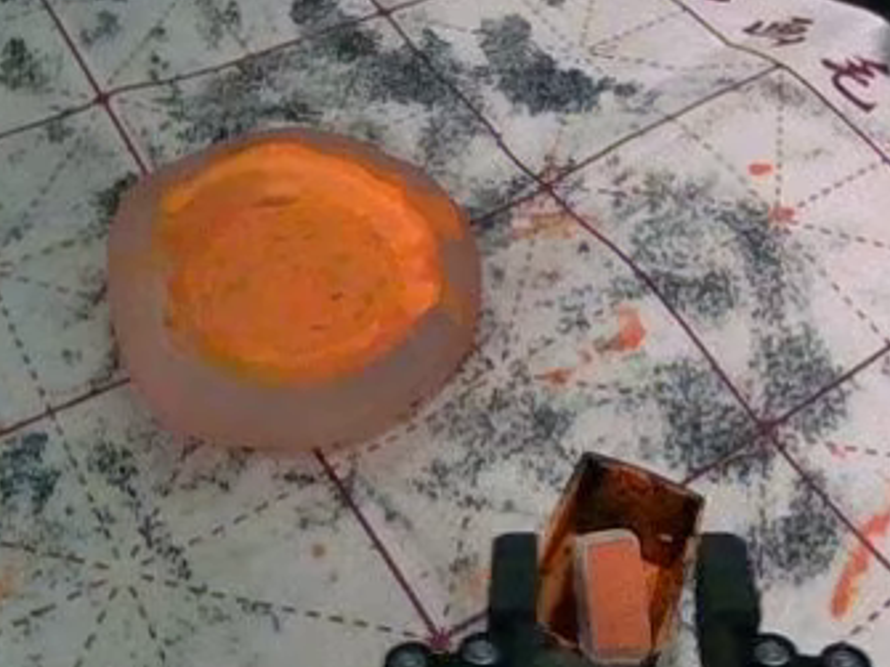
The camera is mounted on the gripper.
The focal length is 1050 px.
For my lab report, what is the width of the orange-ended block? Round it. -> Around 0.01 metres
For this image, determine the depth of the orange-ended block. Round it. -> Around 0.16 metres
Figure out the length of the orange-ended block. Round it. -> Around 0.02 metres
